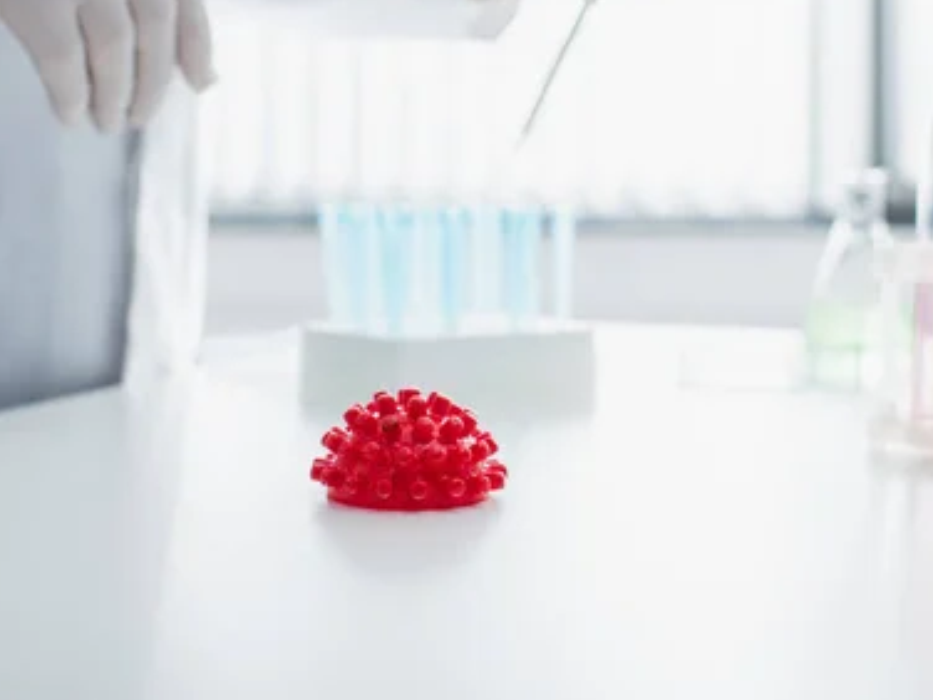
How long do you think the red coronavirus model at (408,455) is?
approx. 7.5cm
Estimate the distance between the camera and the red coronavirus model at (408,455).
approx. 102.3cm
